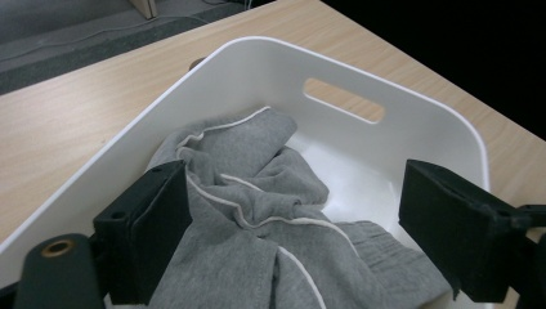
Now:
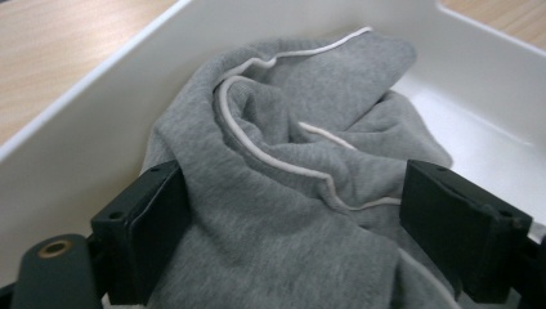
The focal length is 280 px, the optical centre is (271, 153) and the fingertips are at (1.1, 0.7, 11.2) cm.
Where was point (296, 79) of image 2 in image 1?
[220, 145]
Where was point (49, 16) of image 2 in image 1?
[32, 107]
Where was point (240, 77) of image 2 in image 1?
[184, 148]
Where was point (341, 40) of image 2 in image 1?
[250, 116]
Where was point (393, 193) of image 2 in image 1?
[273, 213]
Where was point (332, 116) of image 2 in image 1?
[244, 168]
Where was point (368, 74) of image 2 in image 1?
[266, 139]
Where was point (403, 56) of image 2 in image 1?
[287, 125]
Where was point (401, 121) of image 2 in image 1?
[286, 168]
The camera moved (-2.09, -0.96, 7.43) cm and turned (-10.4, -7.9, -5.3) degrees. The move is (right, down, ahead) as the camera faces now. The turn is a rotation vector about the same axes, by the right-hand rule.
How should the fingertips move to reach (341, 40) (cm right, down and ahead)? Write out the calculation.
Match in image 1: (250, 116)
Lens distortion: small
With the camera's turn undone = (250, 116) rotated by (10.4, 7.9, 5.3) degrees = (295, 62)
Disparity in x = 295 - 341 = -46 px
Pixels from centre = 295 - 271 = 24 px
Depth = (focal length * move right - pixels from centre * move ahead) / disparity = (280 * (-2.09) - 24 * 7.43) / (-46) = (-585.2 - 178.32) / (-46) = -763.52 / (-46) = 16.6 cm
Right of the camera = (x - centre x) * depth / focal length = (341 - 271) * 16.6 / 280 = 4.2 cm
Down from the camera = (y - centre y) * depth / focal length = (40 - 153) * 16.6 / 280 = -6.7 cm
Offset = (right, down, depth) - fingertips = (4.2, -6.7, 16.6) - (1.1, 0.7, 11.2) = (3.1, -7.4, 5.4) cm
If I closed now, would that point be between the fingertips? no
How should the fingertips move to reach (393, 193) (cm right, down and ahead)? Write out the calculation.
Match in image 1: (273, 213)
Lens distortion: small
With the camera's turn undone = (273, 213) rotated by (10.4, 7.9, 5.3) degrees = (308, 163)
Disparity in x = 308 - 393 = -85 px
Pixels from centre = 308 - 271 = 37 px
Depth = (focal length * move right - pixels from centre * move ahead) / disparity = (280 * (-2.09) - 37 * 7.43) / (-85) = (-585.2 - 274.91) / (-85) = -860.11 / (-85) = 10.1 cm
Right of the camera = (x - centre x) * depth / focal length = (393 - 271) * 10.1 / 280 = 4.4 cm
Down from the camera = (y - centre y) * depth / focal length = (193 - 153) * 10.1 / 280 = 1.4 cm
Offset = (right, down, depth) - fingertips = (4.4, 1.4, 10.1) - (1.1, 0.7, 11.2) = (3.3, 0.7, -1.1) cm
If I closed now, would that point be between the fingertips? maybe
